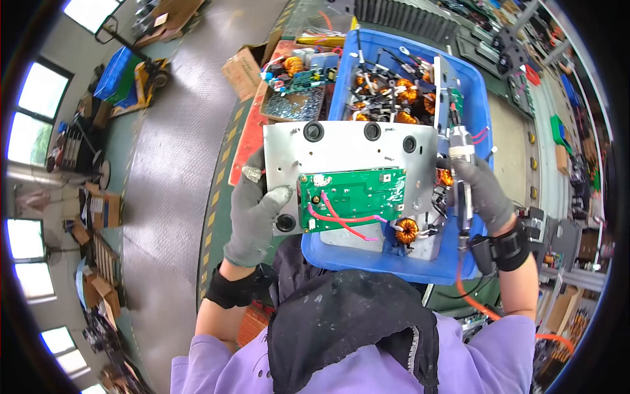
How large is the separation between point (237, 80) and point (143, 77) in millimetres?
1430

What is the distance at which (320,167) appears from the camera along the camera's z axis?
0.823ft

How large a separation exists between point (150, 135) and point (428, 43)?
7.871 ft

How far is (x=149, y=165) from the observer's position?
1.532 metres

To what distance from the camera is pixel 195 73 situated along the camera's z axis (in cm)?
152.3

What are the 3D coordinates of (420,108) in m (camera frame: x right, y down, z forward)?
(0.318, -0.244, 0.490)

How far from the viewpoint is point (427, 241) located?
1.716 ft

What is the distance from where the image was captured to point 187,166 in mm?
1461

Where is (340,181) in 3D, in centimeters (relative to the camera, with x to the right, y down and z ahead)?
(3.5, -1.3, 25.4)

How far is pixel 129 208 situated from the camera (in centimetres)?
166.9

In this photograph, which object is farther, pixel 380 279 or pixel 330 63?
pixel 330 63

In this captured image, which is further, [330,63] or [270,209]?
[330,63]

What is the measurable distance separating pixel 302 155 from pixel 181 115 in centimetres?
189.1

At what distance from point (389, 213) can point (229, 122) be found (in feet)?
4.983

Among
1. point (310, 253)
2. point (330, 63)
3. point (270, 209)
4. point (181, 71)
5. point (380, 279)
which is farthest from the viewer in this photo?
point (181, 71)

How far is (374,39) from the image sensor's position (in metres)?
0.415

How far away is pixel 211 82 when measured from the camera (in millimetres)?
1523

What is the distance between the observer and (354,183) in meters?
0.259

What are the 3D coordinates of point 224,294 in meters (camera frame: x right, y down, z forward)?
(-0.125, 0.146, 0.240)

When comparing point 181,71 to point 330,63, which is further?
point 181,71

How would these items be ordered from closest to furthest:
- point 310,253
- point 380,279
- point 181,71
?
1. point 380,279
2. point 310,253
3. point 181,71

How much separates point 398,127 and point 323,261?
27.3 cm

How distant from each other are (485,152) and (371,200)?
37.7 cm
